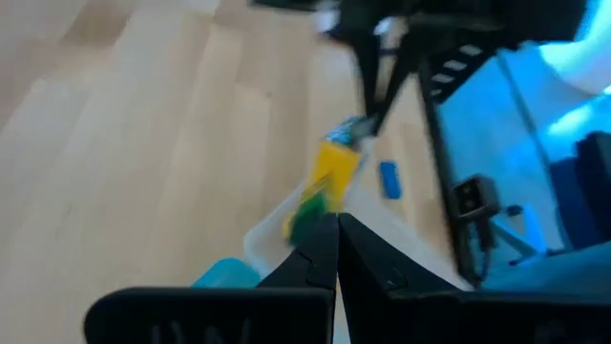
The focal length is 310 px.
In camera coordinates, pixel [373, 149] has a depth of 0.407 m.
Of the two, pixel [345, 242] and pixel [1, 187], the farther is pixel [1, 187].
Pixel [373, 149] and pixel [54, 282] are 0.348 m apart.
